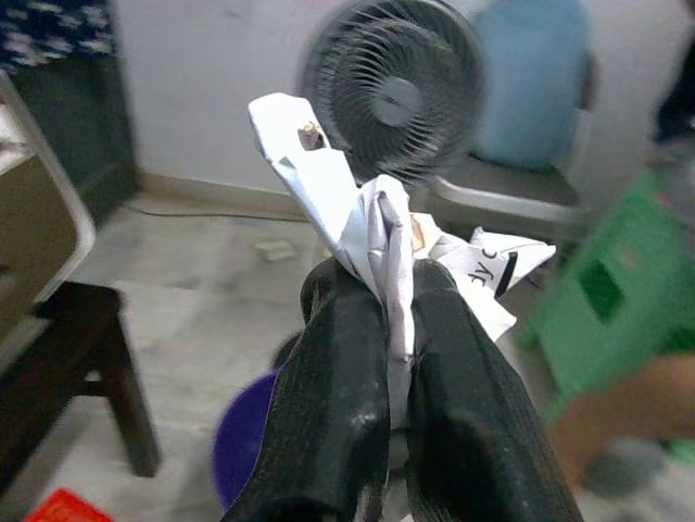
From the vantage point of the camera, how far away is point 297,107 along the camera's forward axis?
0.095 metres

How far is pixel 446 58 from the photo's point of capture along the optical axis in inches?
22.50

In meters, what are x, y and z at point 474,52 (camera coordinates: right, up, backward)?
(0.164, 0.264, -0.569)

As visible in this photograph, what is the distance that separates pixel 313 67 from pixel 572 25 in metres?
0.854

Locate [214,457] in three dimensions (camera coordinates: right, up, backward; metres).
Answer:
(-0.170, -0.255, -0.569)

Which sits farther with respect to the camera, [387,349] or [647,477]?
[647,477]

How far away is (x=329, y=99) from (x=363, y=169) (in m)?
0.105

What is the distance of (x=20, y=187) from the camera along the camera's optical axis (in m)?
0.420

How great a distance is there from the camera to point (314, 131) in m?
0.092

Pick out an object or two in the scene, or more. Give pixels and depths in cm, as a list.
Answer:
- crumpled white paper scrap (375, 233): 7.4 cm

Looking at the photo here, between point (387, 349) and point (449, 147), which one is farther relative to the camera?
point (449, 147)

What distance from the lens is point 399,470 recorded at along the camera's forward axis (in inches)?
2.84

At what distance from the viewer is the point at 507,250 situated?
3.98 inches

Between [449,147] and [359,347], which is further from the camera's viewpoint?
[449,147]

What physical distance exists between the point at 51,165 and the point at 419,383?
0.525 meters

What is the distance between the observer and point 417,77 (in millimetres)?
578

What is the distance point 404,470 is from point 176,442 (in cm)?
93.5

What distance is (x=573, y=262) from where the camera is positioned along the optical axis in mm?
1005
